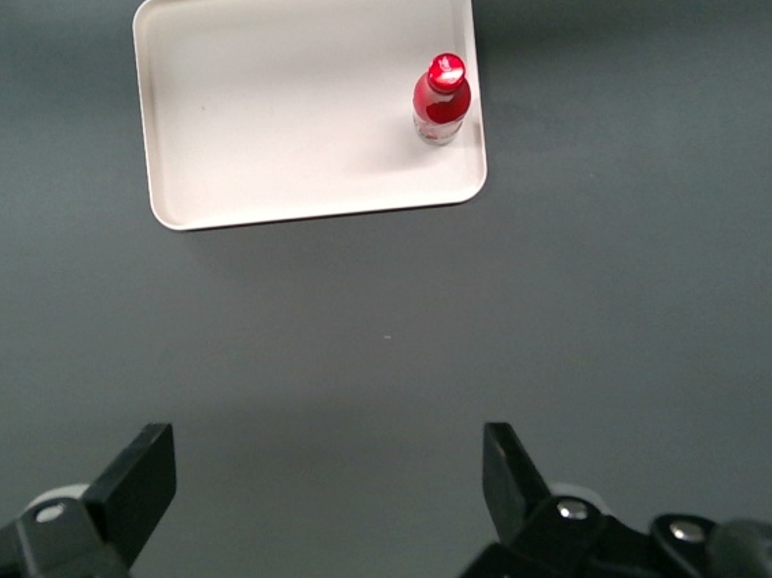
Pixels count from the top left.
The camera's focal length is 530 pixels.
Operator: Horizontal and vertical move so the jaws point at the bottle @ <440, 98>?
(a) 8 cm to the left / 14 cm down (b) 8 cm to the right / 14 cm down (c) 8 cm to the left / 14 cm up (d) 8 cm to the right / 14 cm up
Robot: (d)
Operator: How far forward, along the gripper's axis, is the bottle @ <440, 98> from the tips of the jaws?
(a) 57 cm (b) 111 cm (c) 215 cm (d) 30 cm
Robot: (d)
